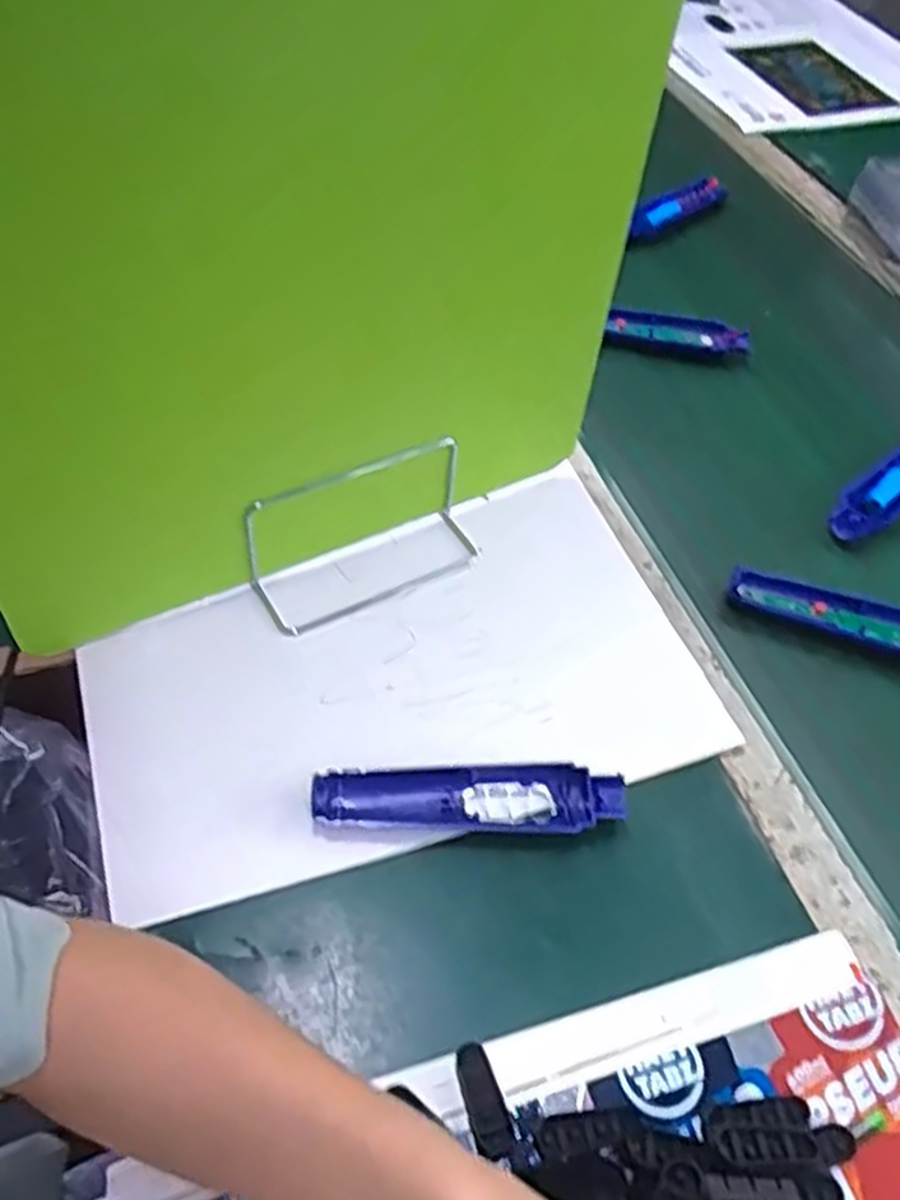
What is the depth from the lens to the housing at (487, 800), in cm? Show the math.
Edges: (310, 800), (625, 800)
True span across the line of sight ≈ 17.6 cm
Span in the image = 625 - 310 = 315 px
Focal length ≈ 910 px
Depth = focal length × true span / span in the image = 910 × 17.6 / 315 = 50.8 cm
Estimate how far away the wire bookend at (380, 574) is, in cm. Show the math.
Edges: (248, 578), (452, 508)
True span across the line of sight ≈ 13.9 cm
Span in the image = √((452 - 248)² + (578 - 508)²) = 216 px
Depth = focal length × true span / span in the image = 910 × 13.9 / 216 = 58.6 cm
